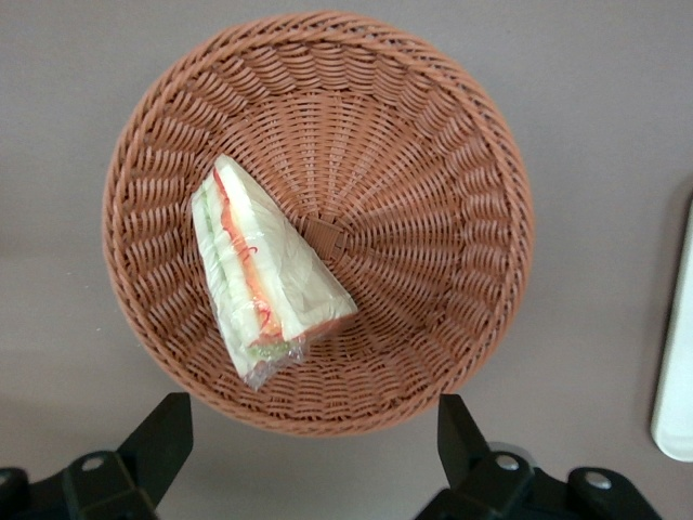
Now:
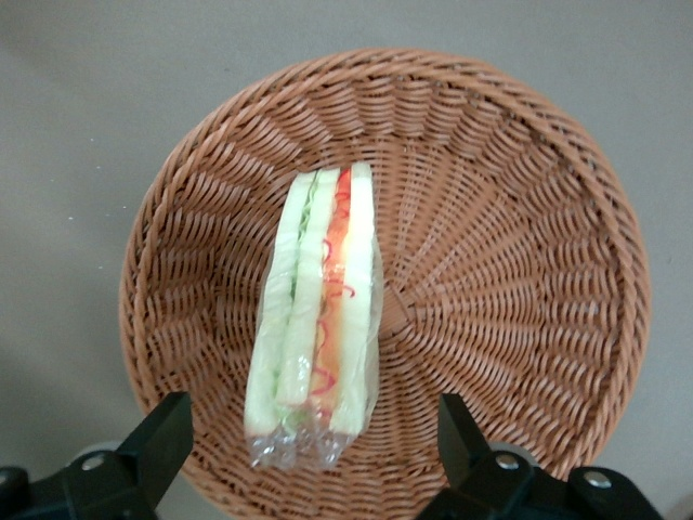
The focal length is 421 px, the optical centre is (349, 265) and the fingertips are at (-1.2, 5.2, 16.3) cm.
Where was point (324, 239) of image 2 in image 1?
[223, 228]
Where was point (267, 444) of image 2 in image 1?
[257, 375]
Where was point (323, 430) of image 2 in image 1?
[282, 344]
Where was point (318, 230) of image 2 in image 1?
[218, 224]
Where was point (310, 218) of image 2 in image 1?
[211, 220]
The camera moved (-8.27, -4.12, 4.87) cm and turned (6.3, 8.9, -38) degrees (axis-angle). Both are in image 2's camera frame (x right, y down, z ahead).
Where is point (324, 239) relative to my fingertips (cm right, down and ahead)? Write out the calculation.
In image 1: (223, 228)
Lens distortion: small
With the camera's turn undone = (223, 228) rotated by (-6.3, -8.9, 38) degrees = (193, 177)
Parallax in x = 193 − 324 = -131 px
Pixels from centre = 193 − 349 = -156 px
Depth = (focal length × move right − pixels from centre × move ahead) ÷ parallax = (421 × (-8.27) − (-156) × 4.87) ÷ (-131) = (-3481.67 − (-759.72)) ÷ (-131) = -2721.95 ÷ (-131) = 20.8 cm
Right of the camera = (x − centre x) × depth ÷ focal length = (324 − 349) × 20.8 ÷ 421 = -1.2 cm
Down from the camera = (y − centre y) × depth ÷ focal length = (239 − 265) × 20.8 ÷ 421 = -1.3 cm
Offset = (right, down, depth) − fingertips = (-1.2, -1.3, 20.8) − (-1.2, 5.2, 16.3) = (0.0, -6.5, 4.5) cm
Is that point where the fingertips would close? no
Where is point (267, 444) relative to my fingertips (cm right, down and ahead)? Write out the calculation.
In image 1: (257, 375)
Lens distortion: small
With the camera's turn undone = (257, 375) rotated by (-6.3, -8.9, 38) degrees = (117, 320)
Parallax in x = 117 − 267 = -150 px
Pixels from centre = 117 − 349 = -232 px
Depth = (focal length × move right − pixels from centre × move ahead) ÷ parallax = (421 × (-8.27) − (-232) × 4.87) ÷ (-150) = (-3481.67 − (-1129.84)) ÷ (-150) = -2351.83 ÷ (-150) = 15.7 cm
Right of the camera = (x − centre x) × depth ÷ focal length = (267 − 349) × 15.7 ÷ 421 = -3.1 cm
Down from the camera = (y − centre y) × depth ÷ focal length = (444 − 265) × 15.7 ÷ 421 = 6.7 cm
Offset = (right, down, depth) − fingertips = (-3.1, 6.7, 15.7) − (-1.2, 5.2, 16.3) = (-1.9, 1.5, -0.6) cm
Is that point where the fingertips would close? maybe
